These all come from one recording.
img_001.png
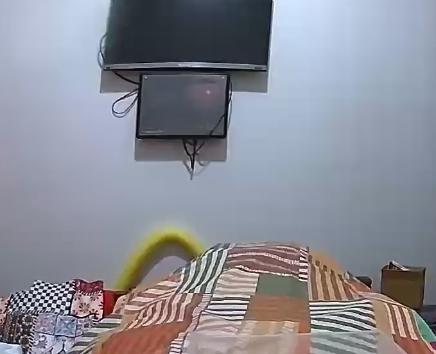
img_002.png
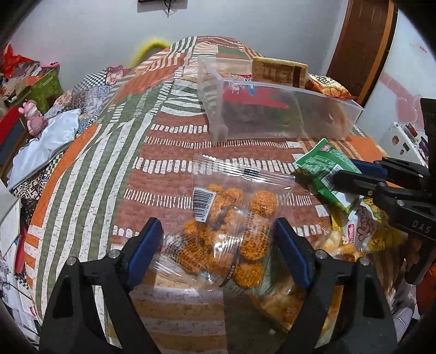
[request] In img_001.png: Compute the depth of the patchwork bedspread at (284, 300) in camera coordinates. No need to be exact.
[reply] Roughly 0.7 m.
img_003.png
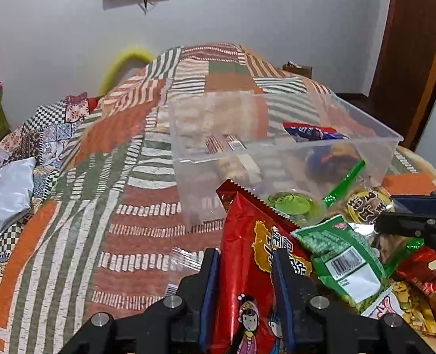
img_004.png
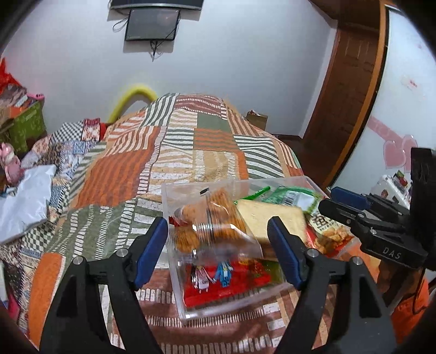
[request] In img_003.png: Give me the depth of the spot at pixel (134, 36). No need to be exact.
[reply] The spot at pixel (134, 36) sits about 1.3 m away.
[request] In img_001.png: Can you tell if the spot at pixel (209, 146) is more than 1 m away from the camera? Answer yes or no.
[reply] Yes
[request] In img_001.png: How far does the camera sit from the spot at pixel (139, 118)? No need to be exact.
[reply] 1.7 m.
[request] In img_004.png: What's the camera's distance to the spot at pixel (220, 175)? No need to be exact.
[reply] Looks like 0.3 m.
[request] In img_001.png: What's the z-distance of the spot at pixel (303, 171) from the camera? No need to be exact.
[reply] About 1.8 m.
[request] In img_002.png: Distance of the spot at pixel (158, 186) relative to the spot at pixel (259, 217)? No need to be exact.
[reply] Roughly 0.1 m.
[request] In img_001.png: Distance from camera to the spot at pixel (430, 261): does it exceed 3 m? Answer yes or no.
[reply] No
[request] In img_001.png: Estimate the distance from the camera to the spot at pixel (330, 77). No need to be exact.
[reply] Somewhere near 1.8 m.
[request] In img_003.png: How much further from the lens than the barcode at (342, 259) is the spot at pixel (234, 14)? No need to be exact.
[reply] Around 1.2 m deeper.
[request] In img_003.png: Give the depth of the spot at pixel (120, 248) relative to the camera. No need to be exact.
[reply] Approximately 0.2 m.
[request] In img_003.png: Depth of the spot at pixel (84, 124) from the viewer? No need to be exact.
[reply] The camera is 0.6 m from the spot at pixel (84, 124).
